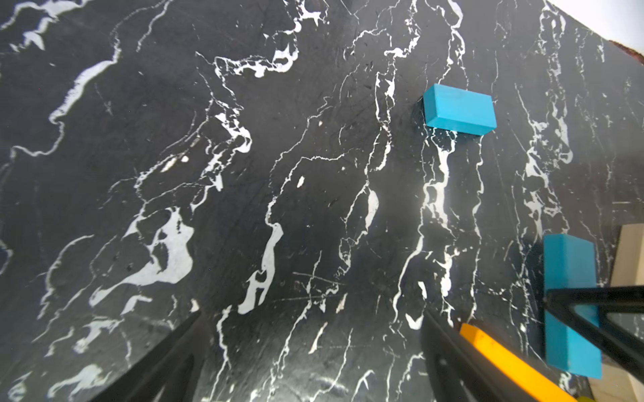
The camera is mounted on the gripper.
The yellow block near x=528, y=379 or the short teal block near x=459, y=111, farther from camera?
The short teal block.
